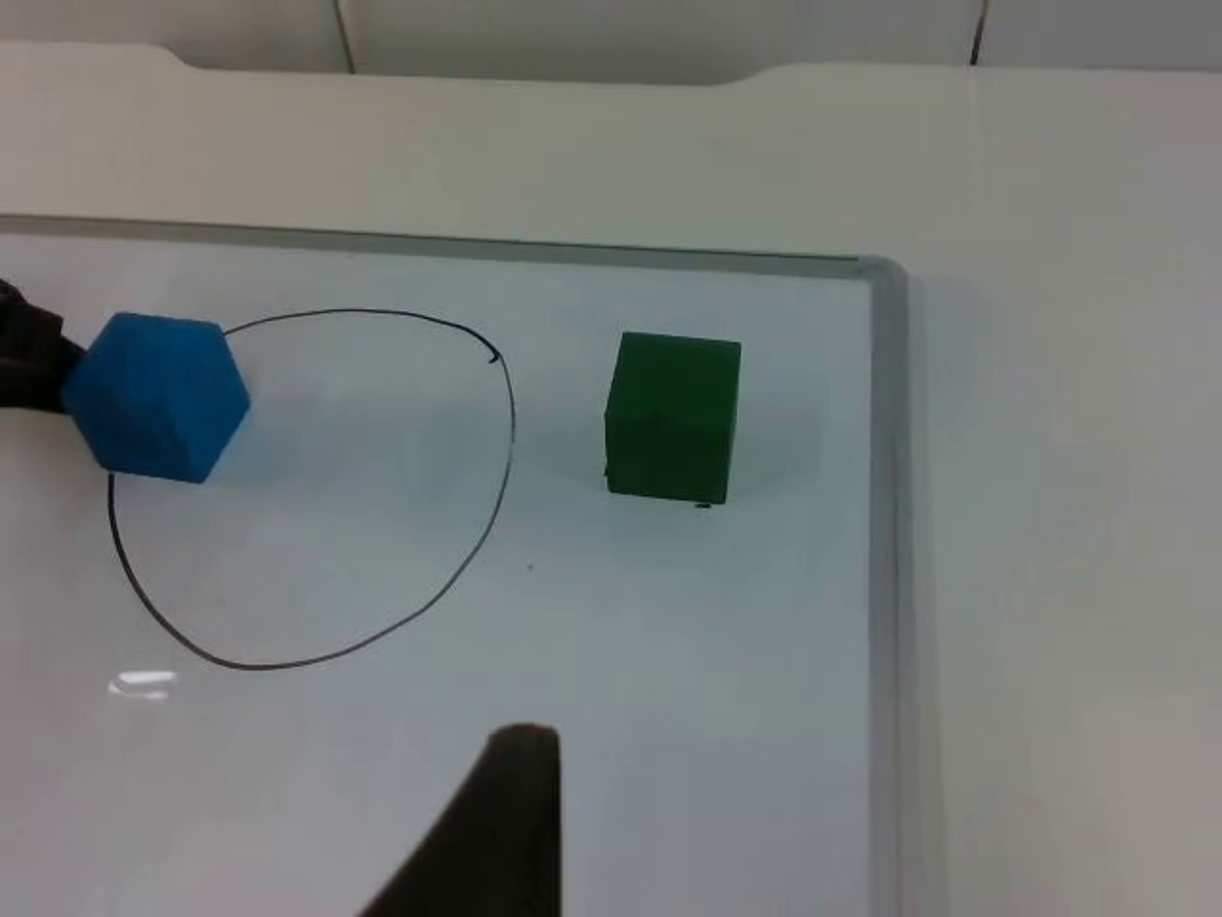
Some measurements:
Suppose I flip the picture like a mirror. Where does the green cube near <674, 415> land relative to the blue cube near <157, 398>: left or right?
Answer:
left
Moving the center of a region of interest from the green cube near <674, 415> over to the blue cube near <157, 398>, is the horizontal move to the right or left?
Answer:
left
